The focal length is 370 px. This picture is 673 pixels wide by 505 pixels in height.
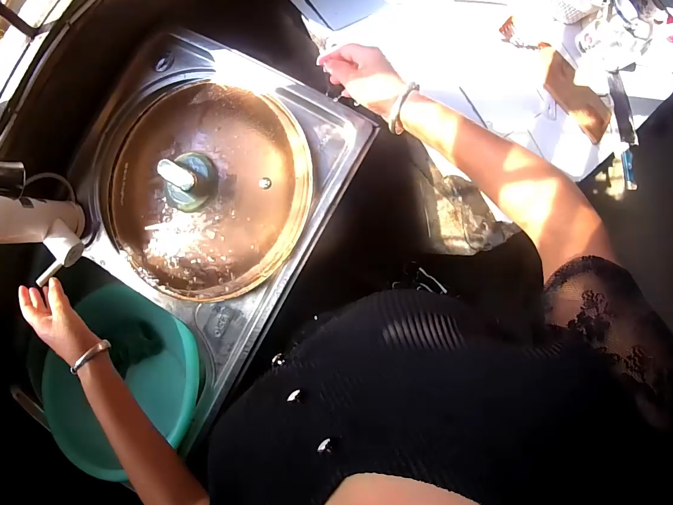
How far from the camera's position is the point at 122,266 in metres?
0.489

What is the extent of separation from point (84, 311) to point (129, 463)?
43.9 cm

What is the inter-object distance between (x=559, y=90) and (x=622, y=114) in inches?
8.57

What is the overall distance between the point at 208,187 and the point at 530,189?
14.79 inches

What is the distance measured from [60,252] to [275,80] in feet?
1.270

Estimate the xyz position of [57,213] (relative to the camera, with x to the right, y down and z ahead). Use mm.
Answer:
(-370, -44, 381)

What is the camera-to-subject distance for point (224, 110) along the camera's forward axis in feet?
1.577

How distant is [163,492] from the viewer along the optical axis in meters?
0.286

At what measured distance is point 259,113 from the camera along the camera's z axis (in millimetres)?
488

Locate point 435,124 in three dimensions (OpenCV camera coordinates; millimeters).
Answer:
(95, -122, 329)

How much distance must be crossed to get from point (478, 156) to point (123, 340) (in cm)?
67.4

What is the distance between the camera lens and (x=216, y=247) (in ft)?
1.529

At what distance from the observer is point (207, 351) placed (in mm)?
507

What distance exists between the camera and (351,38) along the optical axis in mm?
528

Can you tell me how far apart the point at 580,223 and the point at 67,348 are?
51.6cm

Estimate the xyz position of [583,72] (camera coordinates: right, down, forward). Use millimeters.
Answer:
(511, -362, 564)

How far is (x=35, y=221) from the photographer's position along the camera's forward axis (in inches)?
13.95

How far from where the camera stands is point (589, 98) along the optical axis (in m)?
0.549
